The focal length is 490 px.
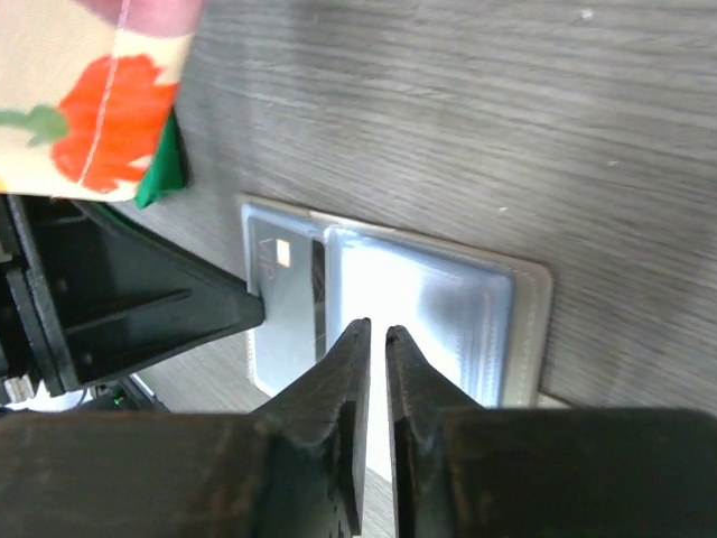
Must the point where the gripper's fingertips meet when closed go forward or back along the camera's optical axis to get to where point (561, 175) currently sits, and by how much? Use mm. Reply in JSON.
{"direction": "back", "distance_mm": 23}

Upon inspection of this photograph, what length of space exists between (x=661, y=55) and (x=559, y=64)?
0.023 m

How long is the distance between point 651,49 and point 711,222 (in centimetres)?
4.1

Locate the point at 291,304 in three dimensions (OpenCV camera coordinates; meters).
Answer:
(-0.031, 0.016, 0.228)

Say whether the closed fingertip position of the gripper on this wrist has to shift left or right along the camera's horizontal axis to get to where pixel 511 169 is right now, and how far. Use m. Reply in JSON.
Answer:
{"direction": "right", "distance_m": 0.038}

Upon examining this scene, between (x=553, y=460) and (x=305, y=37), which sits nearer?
(x=553, y=460)

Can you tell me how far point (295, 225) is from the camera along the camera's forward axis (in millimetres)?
209

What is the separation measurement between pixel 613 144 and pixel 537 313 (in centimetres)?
5.2

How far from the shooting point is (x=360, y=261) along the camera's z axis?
0.186 metres

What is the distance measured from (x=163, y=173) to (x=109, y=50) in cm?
17.5

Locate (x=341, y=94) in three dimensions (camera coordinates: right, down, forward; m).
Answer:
(-0.006, -0.062, 0.174)

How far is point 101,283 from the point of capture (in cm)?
18.9

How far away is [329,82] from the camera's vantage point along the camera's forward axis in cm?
17.6

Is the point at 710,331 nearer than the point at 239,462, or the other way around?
the point at 239,462

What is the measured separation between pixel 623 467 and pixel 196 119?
253 mm

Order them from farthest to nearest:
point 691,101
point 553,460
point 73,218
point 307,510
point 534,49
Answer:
point 73,218 → point 534,49 → point 691,101 → point 307,510 → point 553,460

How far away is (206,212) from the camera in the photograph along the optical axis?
0.866 ft

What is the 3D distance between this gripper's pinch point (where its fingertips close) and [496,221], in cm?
5.0

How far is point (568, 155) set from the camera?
0.123m

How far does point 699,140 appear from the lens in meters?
0.102

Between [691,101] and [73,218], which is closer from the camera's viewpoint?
[691,101]

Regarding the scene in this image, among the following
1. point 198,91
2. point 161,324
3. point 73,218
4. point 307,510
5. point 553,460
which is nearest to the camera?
point 553,460

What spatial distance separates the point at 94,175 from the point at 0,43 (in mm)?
30

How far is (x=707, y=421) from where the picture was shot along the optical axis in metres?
0.033

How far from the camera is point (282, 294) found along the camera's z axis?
0.230 metres

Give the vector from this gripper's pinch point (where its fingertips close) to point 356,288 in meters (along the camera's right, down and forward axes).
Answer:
(-0.006, -0.012, 0.039)

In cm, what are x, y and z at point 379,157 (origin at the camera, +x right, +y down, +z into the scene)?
(0.7, -3.9, 16.9)
